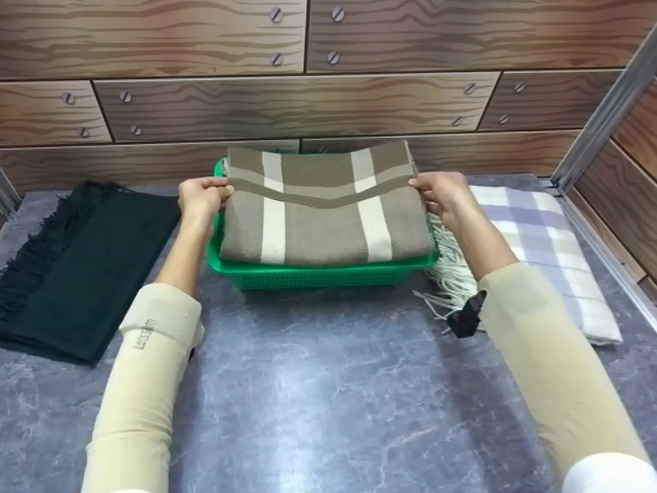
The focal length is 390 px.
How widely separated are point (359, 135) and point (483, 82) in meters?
0.234

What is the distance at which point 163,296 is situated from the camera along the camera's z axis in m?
0.371

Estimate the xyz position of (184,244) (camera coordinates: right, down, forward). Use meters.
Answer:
(-0.161, -0.002, 0.422)

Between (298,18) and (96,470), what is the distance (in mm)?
617

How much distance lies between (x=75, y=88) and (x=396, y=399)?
2.306 ft

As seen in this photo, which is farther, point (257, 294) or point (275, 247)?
point (257, 294)

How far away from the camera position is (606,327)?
2.056 ft

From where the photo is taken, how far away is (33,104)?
0.608m

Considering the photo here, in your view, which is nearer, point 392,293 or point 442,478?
point 442,478

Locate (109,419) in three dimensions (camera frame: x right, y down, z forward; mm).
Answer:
(-179, 142, 302)

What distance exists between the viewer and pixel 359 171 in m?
0.624

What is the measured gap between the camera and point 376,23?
61.5cm

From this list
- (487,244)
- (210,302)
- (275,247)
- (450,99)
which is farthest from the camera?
(450,99)

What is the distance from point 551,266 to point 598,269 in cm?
12.8

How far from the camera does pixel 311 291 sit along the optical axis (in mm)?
656

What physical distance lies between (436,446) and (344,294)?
0.249m

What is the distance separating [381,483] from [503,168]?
714 mm

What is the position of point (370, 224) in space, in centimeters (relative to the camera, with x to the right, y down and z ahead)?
(5.9, -3.2, 55.9)

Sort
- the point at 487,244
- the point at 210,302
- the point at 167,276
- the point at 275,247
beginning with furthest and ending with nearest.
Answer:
the point at 210,302 > the point at 275,247 > the point at 487,244 > the point at 167,276

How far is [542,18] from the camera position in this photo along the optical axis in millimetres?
664

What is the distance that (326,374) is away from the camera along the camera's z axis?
0.568m

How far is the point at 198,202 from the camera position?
1.521ft

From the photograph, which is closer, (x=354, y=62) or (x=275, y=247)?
(x=275, y=247)
